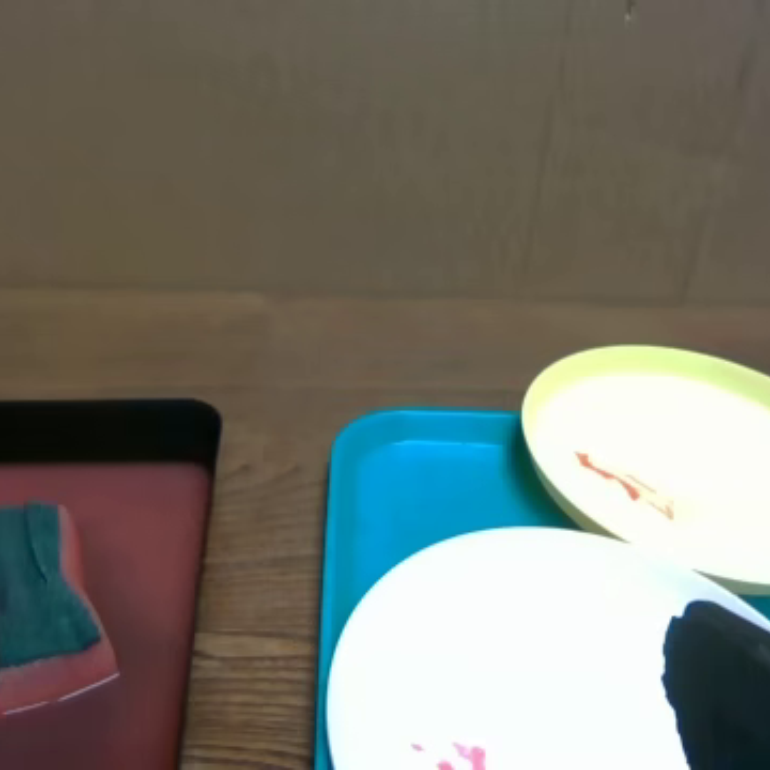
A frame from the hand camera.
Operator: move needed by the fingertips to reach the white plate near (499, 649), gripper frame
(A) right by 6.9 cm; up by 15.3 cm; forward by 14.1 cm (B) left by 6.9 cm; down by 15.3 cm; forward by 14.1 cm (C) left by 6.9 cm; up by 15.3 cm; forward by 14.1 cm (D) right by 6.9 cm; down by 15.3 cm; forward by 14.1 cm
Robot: D
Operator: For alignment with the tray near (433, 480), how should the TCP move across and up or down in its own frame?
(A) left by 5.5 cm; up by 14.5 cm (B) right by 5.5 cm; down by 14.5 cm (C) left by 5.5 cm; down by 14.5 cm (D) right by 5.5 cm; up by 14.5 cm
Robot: B
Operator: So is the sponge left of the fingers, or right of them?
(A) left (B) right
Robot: A
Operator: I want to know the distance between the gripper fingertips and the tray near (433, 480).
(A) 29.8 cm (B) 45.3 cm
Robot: A
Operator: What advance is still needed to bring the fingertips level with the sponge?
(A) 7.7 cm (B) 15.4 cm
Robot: B
